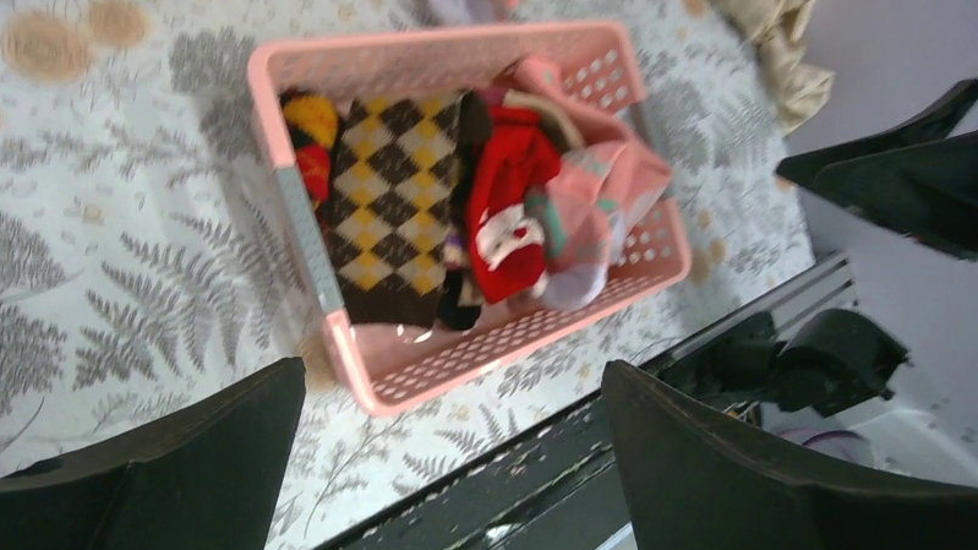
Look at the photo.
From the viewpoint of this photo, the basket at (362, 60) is thirty-two centimetres away.
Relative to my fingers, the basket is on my left.
